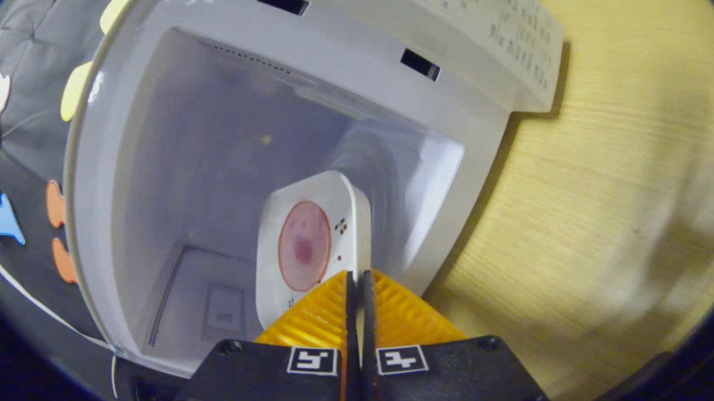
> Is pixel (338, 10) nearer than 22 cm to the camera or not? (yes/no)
yes
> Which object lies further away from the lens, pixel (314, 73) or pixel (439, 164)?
My answer is pixel (439, 164).
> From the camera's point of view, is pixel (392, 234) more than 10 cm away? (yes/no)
yes
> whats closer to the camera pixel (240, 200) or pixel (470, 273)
Should be pixel (470, 273).
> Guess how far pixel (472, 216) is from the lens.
Depth: 19.2 cm.
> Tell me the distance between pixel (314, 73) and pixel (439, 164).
Best guess: 10.4 cm.
